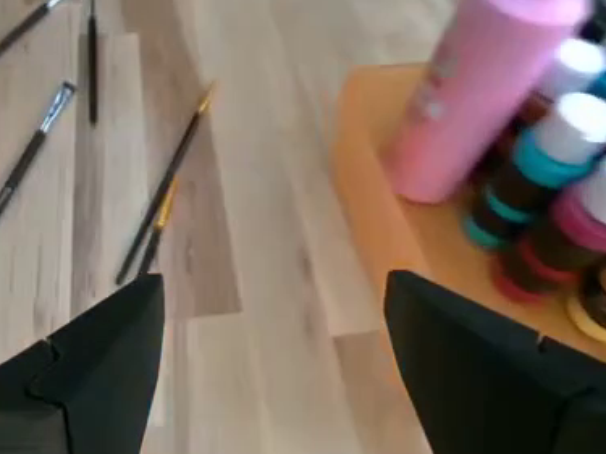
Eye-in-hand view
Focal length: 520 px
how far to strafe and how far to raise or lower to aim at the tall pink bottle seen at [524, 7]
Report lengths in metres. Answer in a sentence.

To center the tall pink bottle seen at [524, 7] on the tool axis, the gripper moves 0.107 m to the right and 0.055 m up.

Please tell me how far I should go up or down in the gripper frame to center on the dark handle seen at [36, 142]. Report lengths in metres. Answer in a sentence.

For the arm to point straight at the dark handle seen at [36, 142], its up/down shift in the tool frame is 0.024 m down.

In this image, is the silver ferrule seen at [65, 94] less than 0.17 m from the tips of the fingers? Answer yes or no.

no

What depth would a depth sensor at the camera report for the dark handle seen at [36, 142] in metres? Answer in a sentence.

From the lens, the dark handle seen at [36, 142] is about 0.324 m away.

